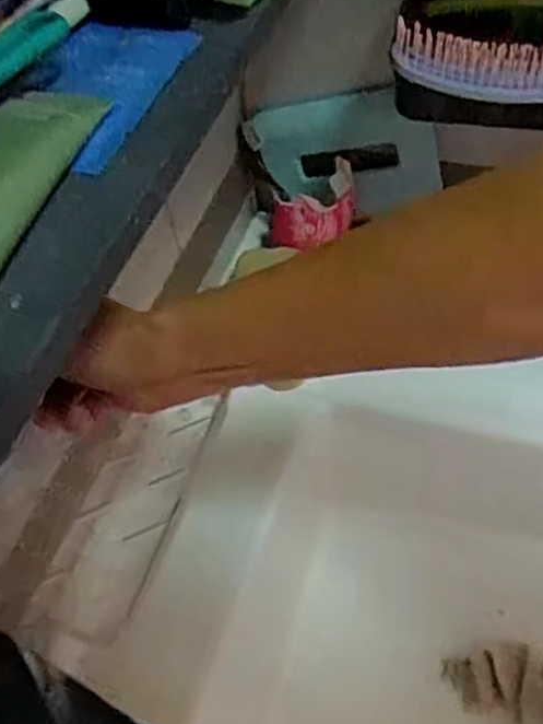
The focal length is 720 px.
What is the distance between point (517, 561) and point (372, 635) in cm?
14.9

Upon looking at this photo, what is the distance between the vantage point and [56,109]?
0.911ft

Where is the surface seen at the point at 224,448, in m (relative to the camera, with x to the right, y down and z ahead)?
(-0.042, 0.078, 0.647)

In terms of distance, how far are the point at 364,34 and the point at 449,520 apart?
0.42 m

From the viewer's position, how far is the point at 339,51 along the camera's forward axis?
0.56 metres

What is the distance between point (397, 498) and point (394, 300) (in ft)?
1.30

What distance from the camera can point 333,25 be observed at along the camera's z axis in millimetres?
536

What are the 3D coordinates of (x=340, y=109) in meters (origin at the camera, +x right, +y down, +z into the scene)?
(0.059, -0.215, 0.611)

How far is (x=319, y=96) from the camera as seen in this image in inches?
23.76

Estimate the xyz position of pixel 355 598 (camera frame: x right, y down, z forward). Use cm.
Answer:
(7.8, 21.9, 66.4)

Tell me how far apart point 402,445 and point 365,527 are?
88mm

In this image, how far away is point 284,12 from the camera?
53.8 centimetres

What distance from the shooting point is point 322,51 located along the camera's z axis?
0.56 meters

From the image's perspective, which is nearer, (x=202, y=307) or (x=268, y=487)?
(x=202, y=307)

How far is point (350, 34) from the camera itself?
21.31 inches

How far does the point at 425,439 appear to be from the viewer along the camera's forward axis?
629mm

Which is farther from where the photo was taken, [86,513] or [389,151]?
[389,151]

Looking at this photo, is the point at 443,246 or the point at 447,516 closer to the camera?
the point at 443,246

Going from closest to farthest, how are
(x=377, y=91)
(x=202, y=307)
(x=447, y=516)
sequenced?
(x=202, y=307)
(x=377, y=91)
(x=447, y=516)

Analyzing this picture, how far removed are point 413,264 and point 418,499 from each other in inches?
16.06

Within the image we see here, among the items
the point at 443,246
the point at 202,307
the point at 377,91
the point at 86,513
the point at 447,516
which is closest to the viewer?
the point at 443,246

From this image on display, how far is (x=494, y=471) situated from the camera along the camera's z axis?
0.62 m

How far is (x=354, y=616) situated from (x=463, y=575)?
10.7 cm
